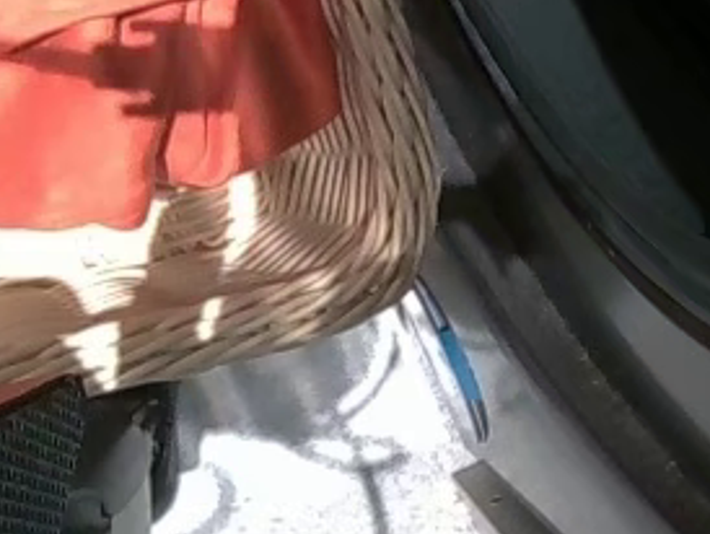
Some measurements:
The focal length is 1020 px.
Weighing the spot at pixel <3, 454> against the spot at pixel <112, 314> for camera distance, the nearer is the spot at pixel <3, 454>.
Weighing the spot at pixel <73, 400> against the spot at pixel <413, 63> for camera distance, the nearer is the spot at pixel <73, 400>.
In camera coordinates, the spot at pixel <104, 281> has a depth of 260 millimetres.
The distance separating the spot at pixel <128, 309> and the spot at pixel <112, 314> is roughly 4 millimetres.
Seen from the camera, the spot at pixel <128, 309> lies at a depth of 251 millimetres.
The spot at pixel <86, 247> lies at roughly 264 millimetres from the camera.
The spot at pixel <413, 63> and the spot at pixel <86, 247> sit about 95 millimetres from each other.
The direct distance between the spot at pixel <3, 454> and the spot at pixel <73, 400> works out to 15 millimetres.
